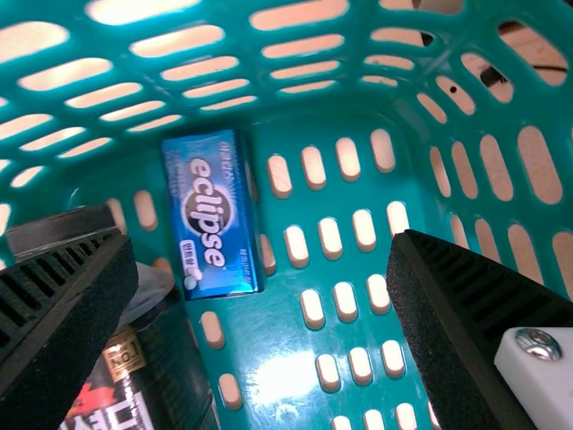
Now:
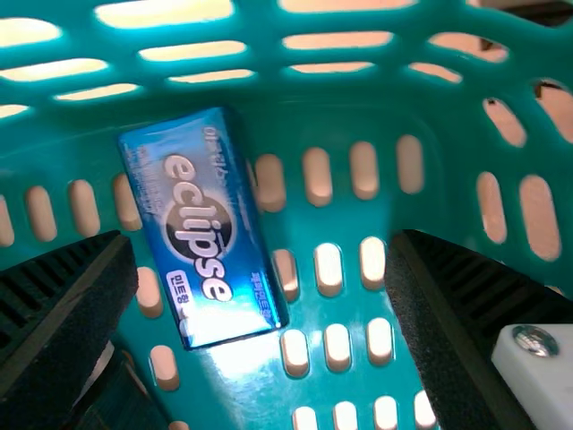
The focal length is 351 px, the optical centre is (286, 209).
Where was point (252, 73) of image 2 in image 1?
[254, 98]
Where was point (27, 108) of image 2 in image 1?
[107, 140]
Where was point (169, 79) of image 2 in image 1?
[200, 108]
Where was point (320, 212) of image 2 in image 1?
[319, 194]
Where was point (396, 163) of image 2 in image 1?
[371, 151]
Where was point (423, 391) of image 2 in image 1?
hidden
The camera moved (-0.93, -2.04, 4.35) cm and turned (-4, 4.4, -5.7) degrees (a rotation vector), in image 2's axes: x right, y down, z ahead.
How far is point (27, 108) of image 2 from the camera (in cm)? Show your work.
In image 1: (107, 140)
Lens distortion: small
Corrected for the turn = (107, 140) rotated by (4, -4.4, 5.7) degrees = (77, 90)
Shift in x = 77 - 27 = 50 px
Pixels from centre = 77 - 286 = -209 px
Depth = (focal length × move right - pixels from centre × move ahead) / shift = (351 × (-0.93) - (-209) × 4.35) / 50 = (-326.43 - (-909.15)) / 50 = 582.72 / 50 = 11.7 cm
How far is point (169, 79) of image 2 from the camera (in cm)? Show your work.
In image 1: (200, 108)
Lens distortion: small
Corrected for the turn = (200, 108) rotated by (4, -4.4, 5.7) degrees = (181, 69)
Shift in x = 181 - 169 = 12 px
Pixels from centre = 181 - 286 = -105 px
Depth = (focal length × move right - pixels from centre × move ahead) / shift = (351 × (-0.93) - (-105) × 4.35) / 12 = (-326.43 - (-456.75)) / 12 = 130.32 / 12 = 10.9 cm
